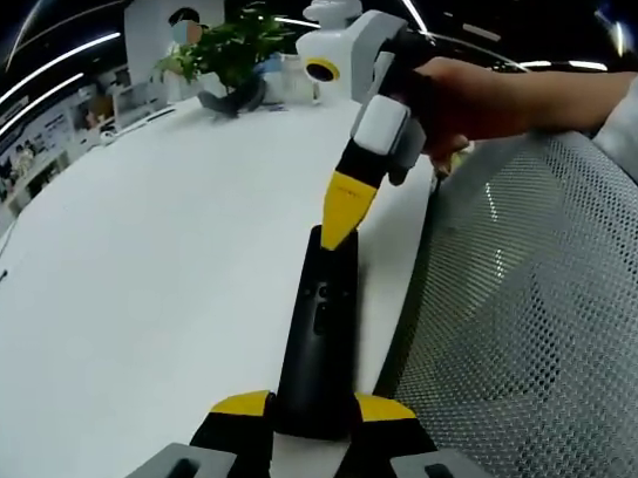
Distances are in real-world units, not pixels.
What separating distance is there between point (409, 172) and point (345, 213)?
195 mm

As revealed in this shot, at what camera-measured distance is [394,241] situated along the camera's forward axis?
0.199 meters

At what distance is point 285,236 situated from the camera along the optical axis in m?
0.210

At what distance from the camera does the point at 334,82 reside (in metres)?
0.164

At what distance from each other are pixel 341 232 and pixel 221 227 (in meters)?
0.126

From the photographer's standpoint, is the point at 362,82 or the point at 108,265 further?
the point at 108,265

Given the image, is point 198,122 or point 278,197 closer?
point 278,197

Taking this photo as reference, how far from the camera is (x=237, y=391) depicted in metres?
0.116

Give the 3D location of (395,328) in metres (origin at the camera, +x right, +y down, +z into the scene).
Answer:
(0.050, 0.056, 0.146)

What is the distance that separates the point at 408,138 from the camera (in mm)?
132

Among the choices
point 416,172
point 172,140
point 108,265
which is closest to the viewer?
point 108,265

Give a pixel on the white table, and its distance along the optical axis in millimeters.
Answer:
(138, 273), 179 millimeters

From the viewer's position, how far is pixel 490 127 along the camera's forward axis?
5.37 inches

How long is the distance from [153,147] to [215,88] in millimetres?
253

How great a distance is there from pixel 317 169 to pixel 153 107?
2.926 metres

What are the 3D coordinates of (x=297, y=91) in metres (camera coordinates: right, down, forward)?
(-0.053, -0.383, 0.560)

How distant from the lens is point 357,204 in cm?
14.2

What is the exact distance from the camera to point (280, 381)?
0.113 meters
